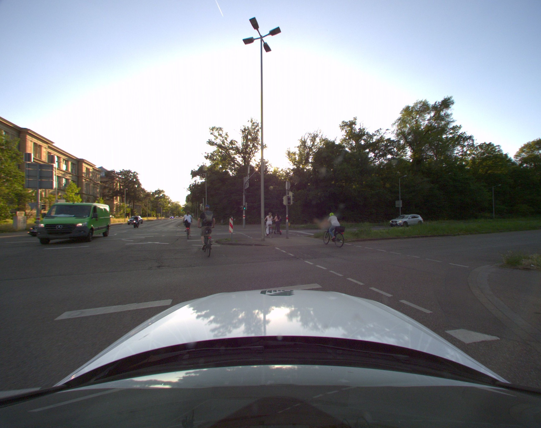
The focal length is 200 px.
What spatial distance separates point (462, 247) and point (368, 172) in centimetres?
2491

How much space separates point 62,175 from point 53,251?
182 feet

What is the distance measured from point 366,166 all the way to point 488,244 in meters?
26.5

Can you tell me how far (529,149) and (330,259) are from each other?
95.1 m

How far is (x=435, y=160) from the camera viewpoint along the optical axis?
31342 mm

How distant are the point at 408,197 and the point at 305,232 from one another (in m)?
26.4

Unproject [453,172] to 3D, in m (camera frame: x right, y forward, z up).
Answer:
(37.31, 42.26, 8.33)

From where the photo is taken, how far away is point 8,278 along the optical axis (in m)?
4.97

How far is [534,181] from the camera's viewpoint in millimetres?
54333

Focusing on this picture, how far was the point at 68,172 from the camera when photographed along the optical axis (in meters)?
48.8

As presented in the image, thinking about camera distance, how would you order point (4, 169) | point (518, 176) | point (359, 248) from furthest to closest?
point (518, 176) → point (4, 169) → point (359, 248)

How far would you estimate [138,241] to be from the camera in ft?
39.0

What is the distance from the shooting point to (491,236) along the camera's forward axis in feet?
46.7

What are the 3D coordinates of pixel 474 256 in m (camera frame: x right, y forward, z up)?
(7.50, 7.59, -1.60)

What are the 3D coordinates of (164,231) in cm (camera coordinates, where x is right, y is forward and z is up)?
(-1126, 2084, -188)

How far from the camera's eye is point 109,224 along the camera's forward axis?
50.8 ft

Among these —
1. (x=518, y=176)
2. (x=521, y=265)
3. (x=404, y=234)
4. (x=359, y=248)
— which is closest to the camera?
(x=521, y=265)

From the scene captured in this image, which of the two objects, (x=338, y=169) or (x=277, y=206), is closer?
(x=338, y=169)

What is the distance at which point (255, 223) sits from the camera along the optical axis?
103ft

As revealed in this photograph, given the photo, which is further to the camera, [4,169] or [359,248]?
[4,169]

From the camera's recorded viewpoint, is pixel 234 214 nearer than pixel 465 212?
Yes

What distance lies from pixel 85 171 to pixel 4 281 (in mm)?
69161

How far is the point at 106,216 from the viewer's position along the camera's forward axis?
589 inches
